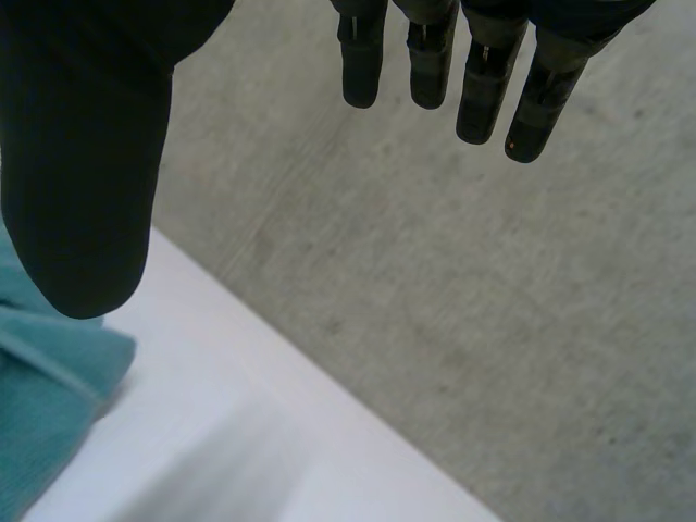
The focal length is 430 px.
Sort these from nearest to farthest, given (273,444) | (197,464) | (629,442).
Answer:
1. (197,464)
2. (273,444)
3. (629,442)

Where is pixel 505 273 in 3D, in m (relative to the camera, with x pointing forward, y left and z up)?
(0.647, -0.243, -0.024)

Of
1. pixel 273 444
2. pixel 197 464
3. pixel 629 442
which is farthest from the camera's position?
pixel 629 442

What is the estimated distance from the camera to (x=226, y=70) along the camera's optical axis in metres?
0.73

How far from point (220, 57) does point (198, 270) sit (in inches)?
14.47

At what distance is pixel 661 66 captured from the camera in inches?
22.59

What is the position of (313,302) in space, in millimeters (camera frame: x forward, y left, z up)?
(724, 51, -76)

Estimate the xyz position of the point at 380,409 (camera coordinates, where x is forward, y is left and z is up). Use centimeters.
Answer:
(70.9, -5.9, -25.2)

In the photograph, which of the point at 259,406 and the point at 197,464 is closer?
the point at 197,464

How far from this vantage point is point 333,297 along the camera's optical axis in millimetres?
715

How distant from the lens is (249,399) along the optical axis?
0.56m

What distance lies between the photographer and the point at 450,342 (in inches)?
26.57

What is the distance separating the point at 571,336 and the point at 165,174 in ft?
2.37

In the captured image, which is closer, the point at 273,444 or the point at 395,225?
the point at 273,444

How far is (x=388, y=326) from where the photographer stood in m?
0.70

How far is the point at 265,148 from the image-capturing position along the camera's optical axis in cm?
72.1

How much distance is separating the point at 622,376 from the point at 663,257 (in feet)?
0.60

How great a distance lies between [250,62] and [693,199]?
694 millimetres

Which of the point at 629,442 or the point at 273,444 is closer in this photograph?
the point at 273,444

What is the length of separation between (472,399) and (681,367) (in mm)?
293

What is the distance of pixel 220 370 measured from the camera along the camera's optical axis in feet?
1.87

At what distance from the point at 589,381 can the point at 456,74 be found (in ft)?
1.64

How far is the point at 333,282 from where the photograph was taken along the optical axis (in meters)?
0.71
